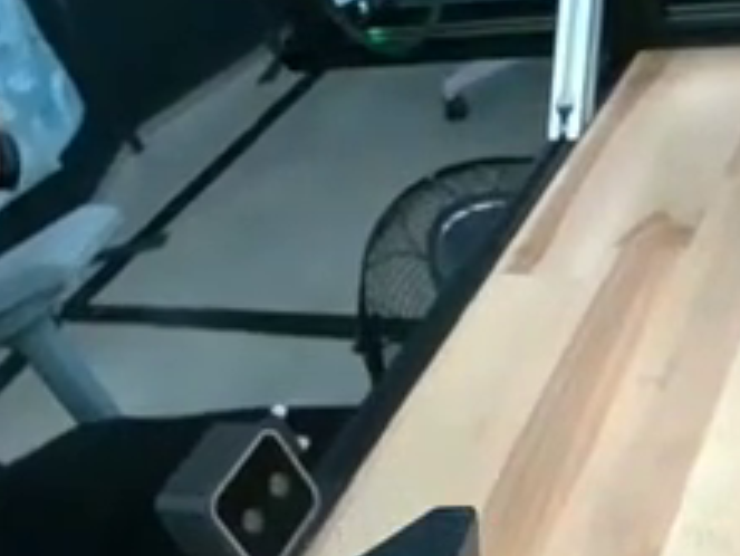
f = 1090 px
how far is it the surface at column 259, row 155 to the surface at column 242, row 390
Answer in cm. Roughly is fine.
Looks like 95 cm.
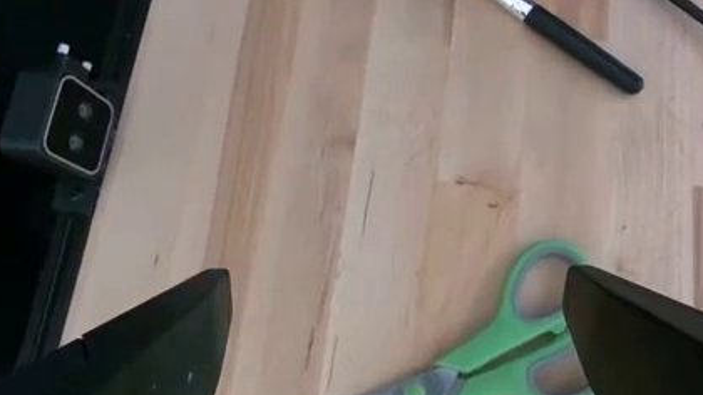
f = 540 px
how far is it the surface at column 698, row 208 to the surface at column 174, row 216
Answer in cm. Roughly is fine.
Looks like 27 cm.
